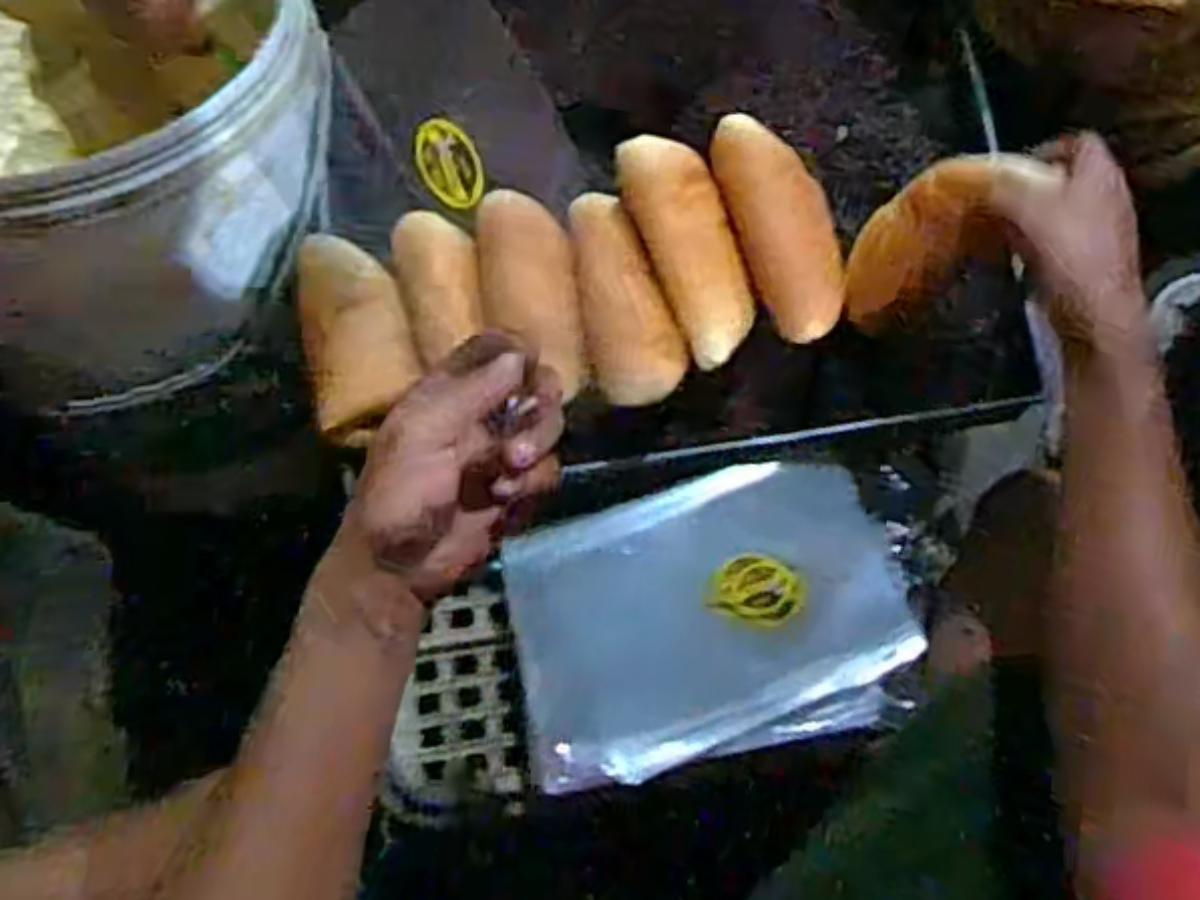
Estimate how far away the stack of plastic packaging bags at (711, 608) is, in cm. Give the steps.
Endpoints: (519, 676), (904, 572)
Real span: about 24.8 cm
Span in pixels = sqrt((904 - 519)^2 + (676 - 572)^2) = 399 px
Focal length: about 1120 px
Distance = focal length * real span / span in pixels = 1120 * 24.8 / 399 = 69.6 cm
